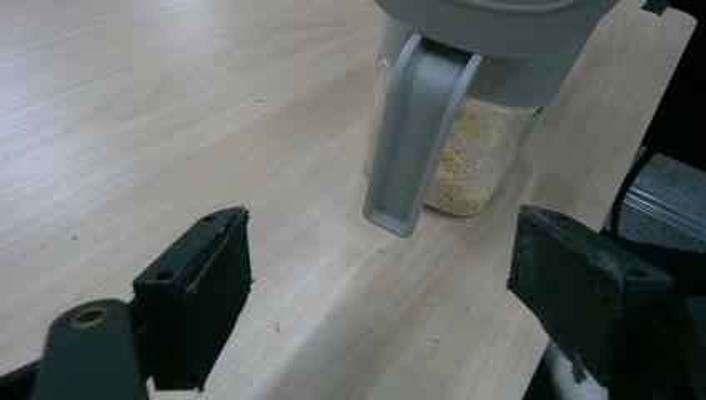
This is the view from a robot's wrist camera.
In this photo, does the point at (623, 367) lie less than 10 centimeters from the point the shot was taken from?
yes

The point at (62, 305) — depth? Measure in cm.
13.9 centimeters.

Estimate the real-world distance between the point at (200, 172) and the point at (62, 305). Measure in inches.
Close to 3.2 inches.

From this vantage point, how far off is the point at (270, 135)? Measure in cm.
Somewhere near 21.3 centimeters.

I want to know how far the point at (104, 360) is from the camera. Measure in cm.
I'd estimate 5.1 centimeters.

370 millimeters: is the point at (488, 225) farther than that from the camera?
no

